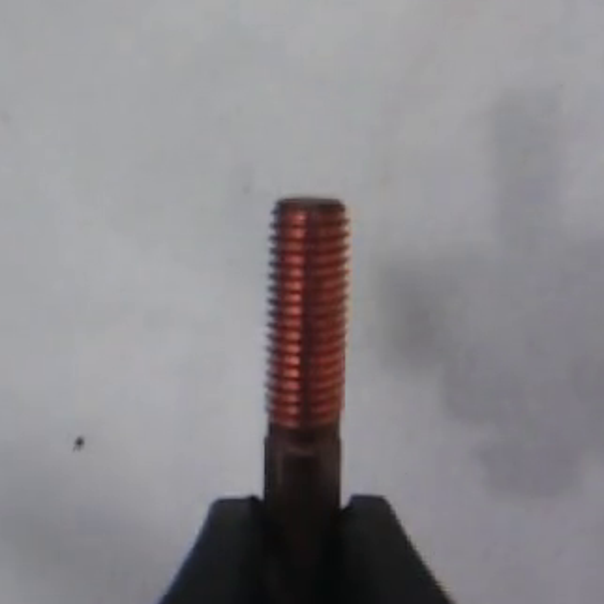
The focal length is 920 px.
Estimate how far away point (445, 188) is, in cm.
16.4
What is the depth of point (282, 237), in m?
0.10
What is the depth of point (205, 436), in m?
0.19
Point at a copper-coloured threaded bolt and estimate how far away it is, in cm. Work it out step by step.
Location: (308, 327)
Endpoints: (303, 427), (314, 197)
Span in the image = sqrt((314 - 303)^2 + (427 - 197)^2) = 230 px
Physical span: about 2.6 cm
Depth = focal length * physical span / span in the image = 920 * 2.6 / 230 = 10.4 cm
